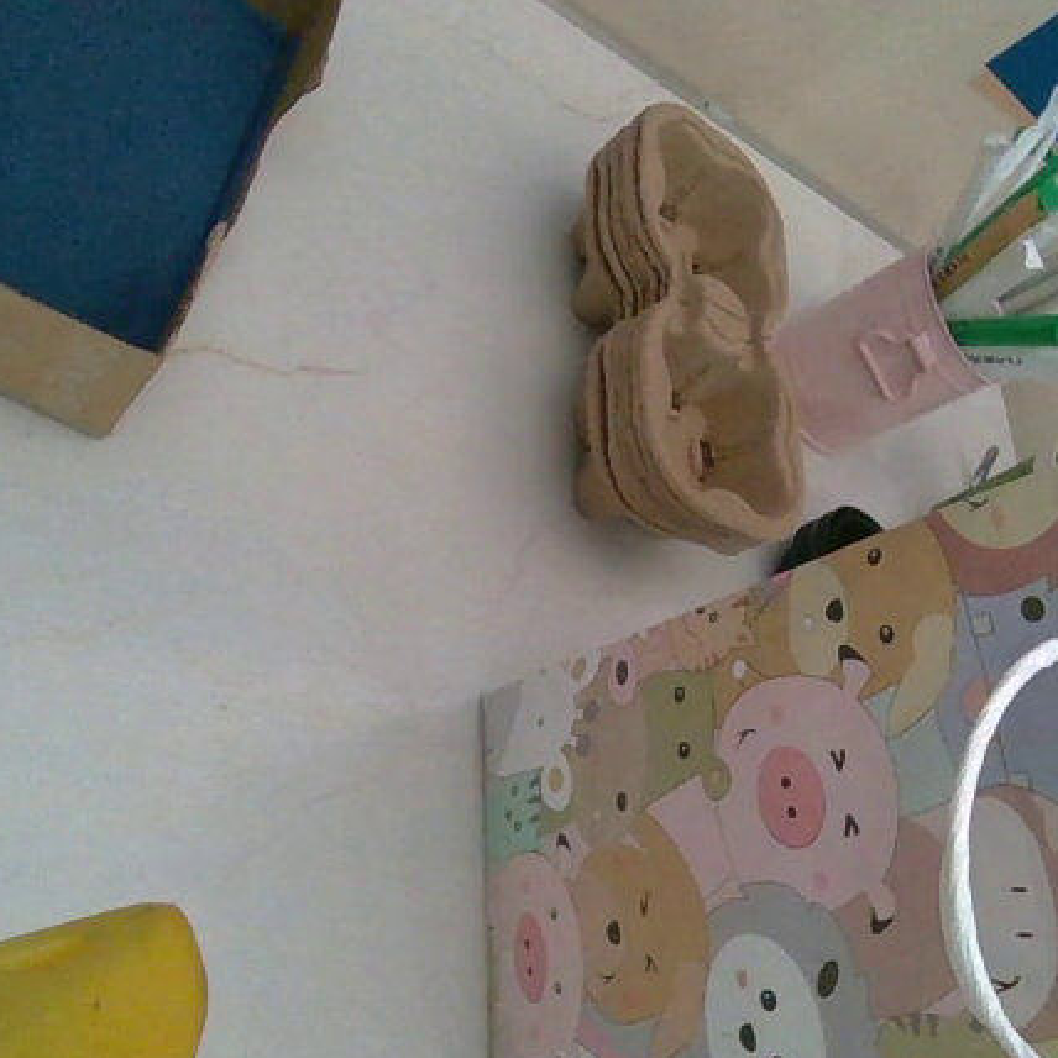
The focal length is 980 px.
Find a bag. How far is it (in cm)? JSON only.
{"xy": [730, 999], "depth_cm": 26.5}
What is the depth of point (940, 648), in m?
0.238
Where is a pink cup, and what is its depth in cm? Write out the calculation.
Position in the image: (873, 362)
Edge pixels: (840, 294), (900, 422)
Span in the image = √((900 - 840)² + (422 - 294)²) = 141 px
True span ≈ 8.3 cm
Distance = focal length × true span / span in the image = 980 × 8.3 / 141 = 57.7 cm
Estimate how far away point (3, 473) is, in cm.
29.4
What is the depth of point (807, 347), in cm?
58.9
